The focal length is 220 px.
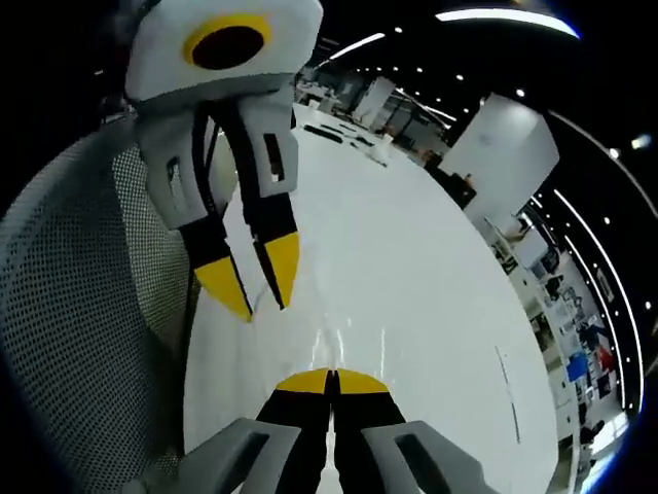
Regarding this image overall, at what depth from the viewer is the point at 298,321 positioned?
0.718ft

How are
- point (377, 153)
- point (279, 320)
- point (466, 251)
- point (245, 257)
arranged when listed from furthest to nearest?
point (377, 153) → point (466, 251) → point (245, 257) → point (279, 320)

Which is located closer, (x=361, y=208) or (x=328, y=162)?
(x=361, y=208)

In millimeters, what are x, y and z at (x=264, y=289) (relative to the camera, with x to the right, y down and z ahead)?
(-70, 29, 224)

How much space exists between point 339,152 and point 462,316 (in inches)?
24.57

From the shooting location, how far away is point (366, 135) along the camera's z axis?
1252 millimetres

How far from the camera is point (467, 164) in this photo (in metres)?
2.096

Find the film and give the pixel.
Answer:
(338, 340)

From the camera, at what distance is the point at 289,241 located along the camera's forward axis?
11.6cm

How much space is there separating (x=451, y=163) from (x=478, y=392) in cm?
285.9

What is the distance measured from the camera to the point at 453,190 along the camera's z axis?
6.946 feet

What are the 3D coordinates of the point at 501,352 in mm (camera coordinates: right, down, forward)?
(421, 221, 376)

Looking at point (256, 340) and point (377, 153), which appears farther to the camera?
point (377, 153)

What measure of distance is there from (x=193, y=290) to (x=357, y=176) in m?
0.531

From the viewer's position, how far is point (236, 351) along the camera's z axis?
169 mm

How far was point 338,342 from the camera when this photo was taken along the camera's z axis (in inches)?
8.82

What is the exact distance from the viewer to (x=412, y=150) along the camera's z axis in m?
4.529

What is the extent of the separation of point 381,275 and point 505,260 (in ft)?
9.399
